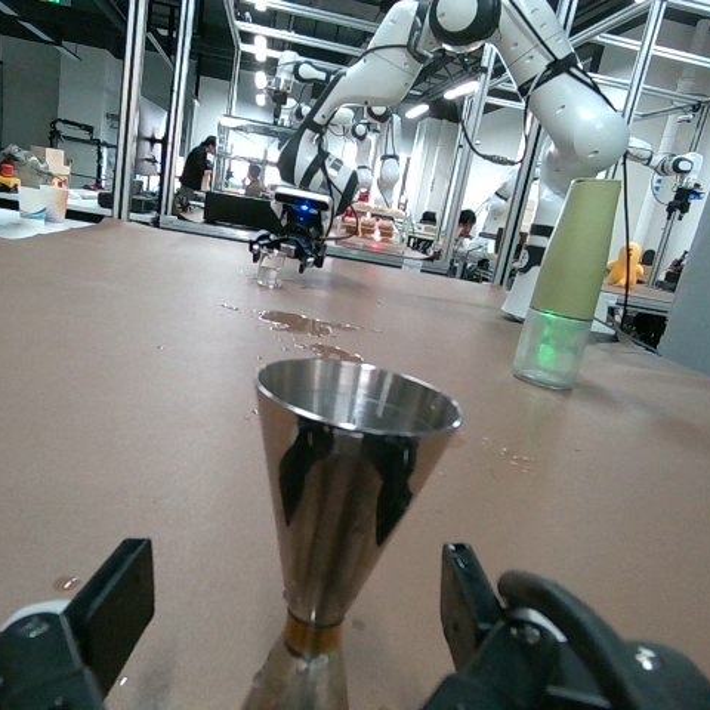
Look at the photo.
Vertical direction from the gripper's centerline to the jigger @ (x=355, y=435) in wrist view = up
sensor-to-jigger @ (x=355, y=435) distance (m) = 0.11
left or right from the jaws to the jigger @ (x=355, y=435) = right
